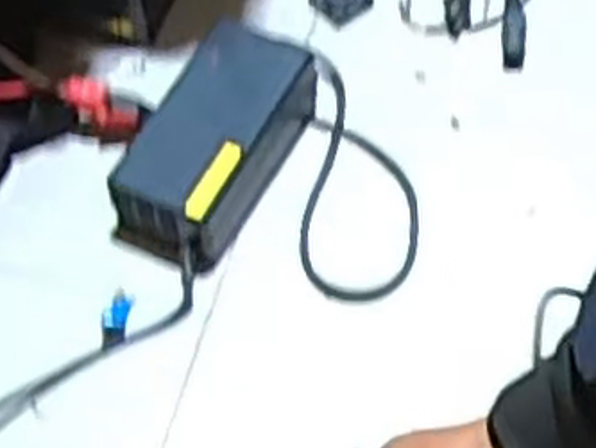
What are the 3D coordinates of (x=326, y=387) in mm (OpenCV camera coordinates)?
(19, 107, 775)

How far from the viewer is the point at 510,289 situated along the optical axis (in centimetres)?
80.1

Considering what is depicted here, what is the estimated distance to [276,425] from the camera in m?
0.761

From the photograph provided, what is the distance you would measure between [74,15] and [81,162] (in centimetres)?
12.8

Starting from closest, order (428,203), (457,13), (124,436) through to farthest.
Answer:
1. (124,436)
2. (428,203)
3. (457,13)

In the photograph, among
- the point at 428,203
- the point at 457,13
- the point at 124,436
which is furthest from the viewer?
the point at 457,13

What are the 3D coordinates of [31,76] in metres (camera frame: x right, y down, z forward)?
(-0.190, -0.105, 0.850)

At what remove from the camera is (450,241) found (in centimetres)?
82.0

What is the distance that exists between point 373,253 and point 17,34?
339 mm

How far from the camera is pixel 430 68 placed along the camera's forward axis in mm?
904

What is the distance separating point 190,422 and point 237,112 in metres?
0.209

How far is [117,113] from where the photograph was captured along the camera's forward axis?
84.9 centimetres

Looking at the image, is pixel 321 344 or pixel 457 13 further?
pixel 457 13

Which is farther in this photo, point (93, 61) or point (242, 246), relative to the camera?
point (93, 61)

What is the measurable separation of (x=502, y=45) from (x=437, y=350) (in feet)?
0.824

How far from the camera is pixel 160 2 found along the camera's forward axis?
0.911m

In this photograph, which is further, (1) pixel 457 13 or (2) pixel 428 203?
(1) pixel 457 13

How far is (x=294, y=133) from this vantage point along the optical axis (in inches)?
33.90

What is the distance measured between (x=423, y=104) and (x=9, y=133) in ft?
0.995

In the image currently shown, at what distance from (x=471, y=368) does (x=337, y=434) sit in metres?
0.098

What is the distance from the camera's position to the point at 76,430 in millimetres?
749

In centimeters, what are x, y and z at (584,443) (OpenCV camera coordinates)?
(11.2, 8.6, 46.5)

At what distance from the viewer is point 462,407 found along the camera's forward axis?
770 mm
